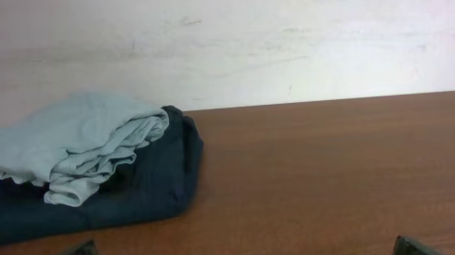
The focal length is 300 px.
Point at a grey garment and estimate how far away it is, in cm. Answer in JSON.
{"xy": [64, 147], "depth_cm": 32.3}
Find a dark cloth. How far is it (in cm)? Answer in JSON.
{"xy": [0, 214], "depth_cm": 31.2}
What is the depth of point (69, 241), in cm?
32.5
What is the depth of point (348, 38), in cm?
57.2
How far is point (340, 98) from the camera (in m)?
0.634
